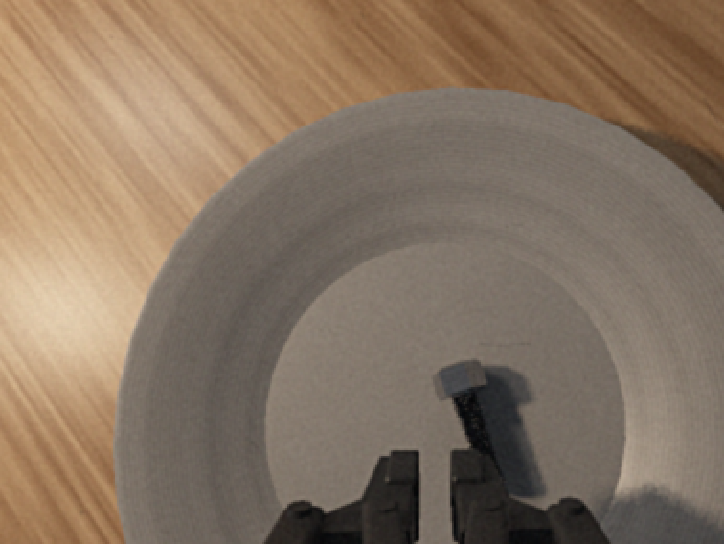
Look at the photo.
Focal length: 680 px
Looking through the camera, the bolt @ (468, 403) is about 17.9 cm away.
The straight-line distance between the bolt @ (468, 403) and the plate @ (422, 278) is 4.1 cm.
From where the picture was taken, the spot at pixel (684, 391) is about 16.3 cm away.
Looking through the camera, the plate @ (422, 278) is about 20.0 cm away.
The spot at pixel (491, 175) is at a depth of 19.1 cm.
